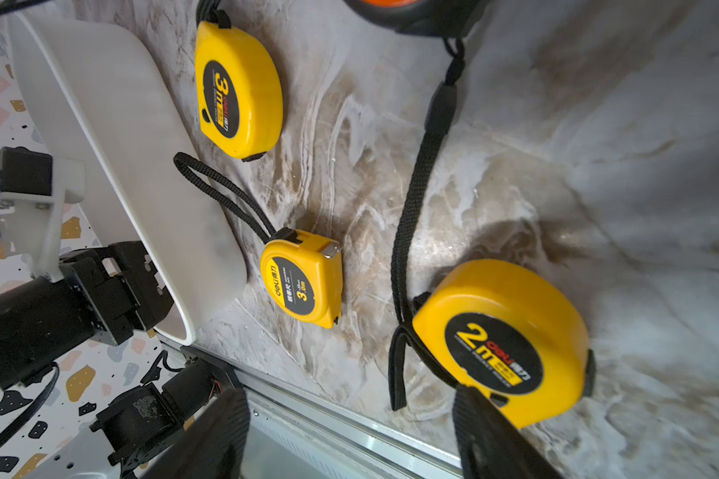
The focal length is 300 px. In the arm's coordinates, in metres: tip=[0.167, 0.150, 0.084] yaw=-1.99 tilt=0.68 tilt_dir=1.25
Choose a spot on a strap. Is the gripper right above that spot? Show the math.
Strap: pixel (443, 104)
Going straight down, the gripper lands at: (425, 311)
Gap right in the picture ≈ -0.013 m (measured in the arm's xy plane; from this camera angle, the point appears right of the landing spot)
Gap up in the picture ≈ 0.073 m
Picture right, in the arm's axes = (cos(yaw), sin(yaw)) = (cos(-1.99), sin(-1.99)) = (-0.407, -0.913)
Picture up, in the arm's axes = (-sin(yaw), cos(yaw)) = (0.913, -0.407)
Move = gap right · picture right + gap up · picture up = -0.013 · (-0.407, -0.913) + 0.073 · (0.913, -0.407) = (0.072, -0.018) m
Target = tip + move = (0.167, 0.150) + (0.072, -0.018) = (0.239, 0.132) m
Distance to move = √(0.072² + (-0.018)²) = 0.074 m
Lined up (within 0.02 m)? 0.074 ≥ 0.02, so no
